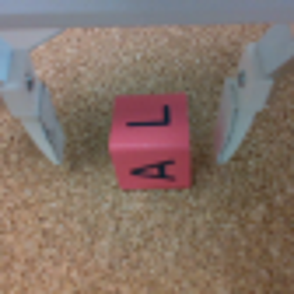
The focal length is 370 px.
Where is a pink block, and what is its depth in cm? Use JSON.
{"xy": [148, 141], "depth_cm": 17.0}
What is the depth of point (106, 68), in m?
0.245
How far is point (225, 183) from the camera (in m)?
0.190
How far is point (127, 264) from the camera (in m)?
0.170
